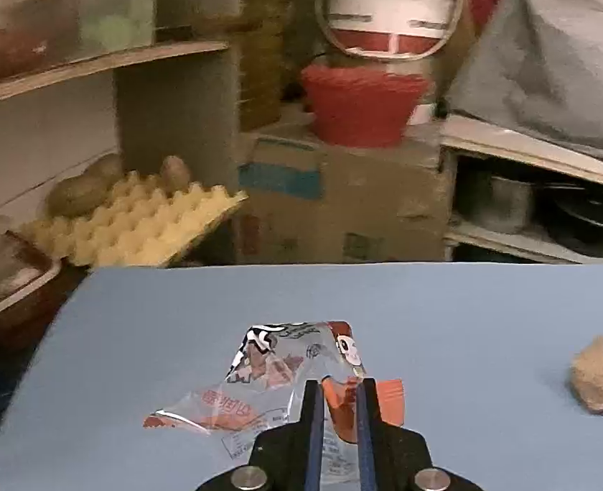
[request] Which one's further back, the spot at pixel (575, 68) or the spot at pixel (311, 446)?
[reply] The spot at pixel (575, 68).
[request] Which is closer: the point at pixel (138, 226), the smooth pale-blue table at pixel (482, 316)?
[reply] The smooth pale-blue table.
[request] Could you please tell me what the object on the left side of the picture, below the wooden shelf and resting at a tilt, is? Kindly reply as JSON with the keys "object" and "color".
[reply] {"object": "egg tray", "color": "yellow"}
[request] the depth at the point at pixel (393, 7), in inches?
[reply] 31.5 in.
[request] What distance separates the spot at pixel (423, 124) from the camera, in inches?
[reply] 35.8 in.
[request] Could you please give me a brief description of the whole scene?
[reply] A dark two-fingered gripper is positioned over a crinkled, clear plastic packet with printed designs and orange parts, and a brown object sits at the right edge. Behind them is a cluttered storage area with shelves, a cardboard box, a red container and some metal cookware.
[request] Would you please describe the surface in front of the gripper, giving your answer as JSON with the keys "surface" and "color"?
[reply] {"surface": "flat, smooth tabletop", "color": "blue-grey"}
